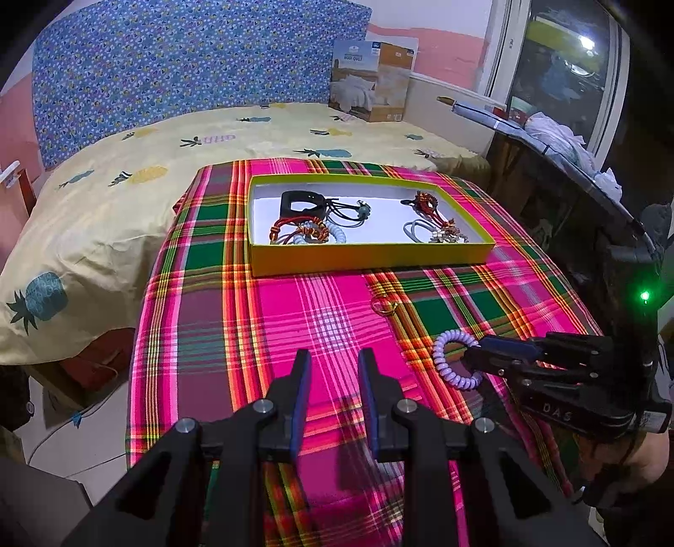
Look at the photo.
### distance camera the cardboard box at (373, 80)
105.0 centimeters

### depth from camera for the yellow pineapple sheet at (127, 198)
40.2 centimeters

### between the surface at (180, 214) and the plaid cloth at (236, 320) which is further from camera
the surface at (180, 214)

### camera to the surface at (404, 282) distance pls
24.3 centimeters

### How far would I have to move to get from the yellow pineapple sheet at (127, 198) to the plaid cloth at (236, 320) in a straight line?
48.5 centimeters

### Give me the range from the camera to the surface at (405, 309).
21.9 centimeters

